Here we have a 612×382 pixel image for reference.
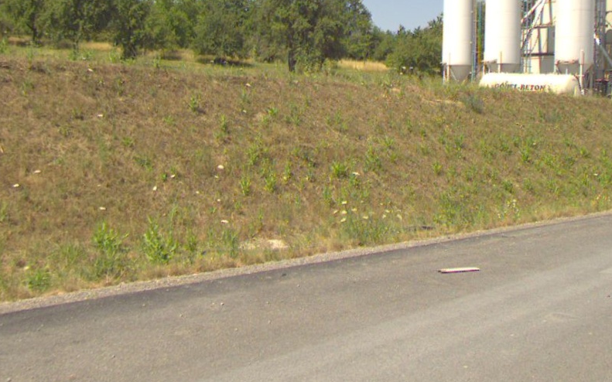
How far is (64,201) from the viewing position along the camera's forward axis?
1065 centimetres

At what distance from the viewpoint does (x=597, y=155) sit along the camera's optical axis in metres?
21.2

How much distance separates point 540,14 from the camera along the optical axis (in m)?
67.6

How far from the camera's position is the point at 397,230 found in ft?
35.9

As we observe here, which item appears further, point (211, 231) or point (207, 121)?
point (207, 121)

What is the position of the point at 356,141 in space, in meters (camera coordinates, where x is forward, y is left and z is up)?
(15.91, -1.03, 1.00)

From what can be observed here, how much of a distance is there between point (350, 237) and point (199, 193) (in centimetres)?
279

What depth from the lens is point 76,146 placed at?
11.9 m

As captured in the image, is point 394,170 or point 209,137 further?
point 394,170

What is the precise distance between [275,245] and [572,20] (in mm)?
53793

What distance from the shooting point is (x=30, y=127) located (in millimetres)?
11841

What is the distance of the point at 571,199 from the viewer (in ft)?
49.5

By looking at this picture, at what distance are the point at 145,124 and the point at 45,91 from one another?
1.78m

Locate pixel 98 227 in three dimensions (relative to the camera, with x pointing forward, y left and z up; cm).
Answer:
(1010, 274, -47)

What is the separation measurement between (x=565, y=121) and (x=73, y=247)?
1766 cm

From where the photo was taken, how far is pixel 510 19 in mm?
61119

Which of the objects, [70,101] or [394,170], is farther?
[394,170]

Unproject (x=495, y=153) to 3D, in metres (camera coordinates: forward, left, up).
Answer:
(18.61, -4.52, 0.88)

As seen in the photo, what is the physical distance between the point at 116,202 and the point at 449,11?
192 ft

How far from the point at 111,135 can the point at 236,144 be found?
2.32m

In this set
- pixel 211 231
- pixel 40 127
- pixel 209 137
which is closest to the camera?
pixel 211 231

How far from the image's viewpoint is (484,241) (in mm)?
9901

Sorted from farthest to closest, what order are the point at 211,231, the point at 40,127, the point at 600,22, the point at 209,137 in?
the point at 600,22 > the point at 209,137 > the point at 40,127 > the point at 211,231
